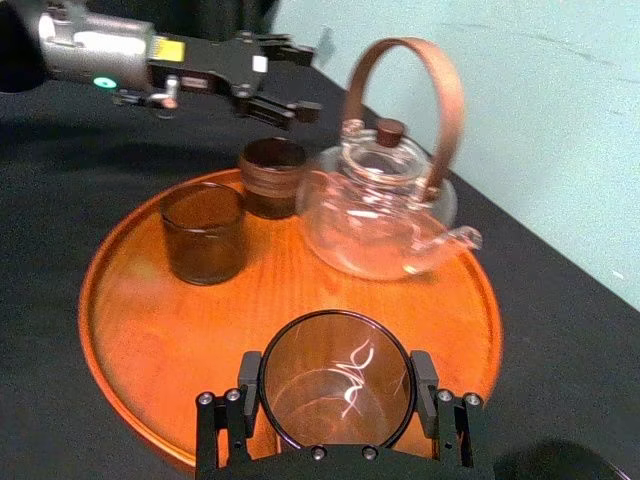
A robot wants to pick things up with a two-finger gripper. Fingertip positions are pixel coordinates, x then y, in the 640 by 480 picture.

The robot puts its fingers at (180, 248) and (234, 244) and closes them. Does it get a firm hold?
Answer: No

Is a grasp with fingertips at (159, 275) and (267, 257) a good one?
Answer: No

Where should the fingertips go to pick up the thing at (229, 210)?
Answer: [[150, 240], [258, 230]]

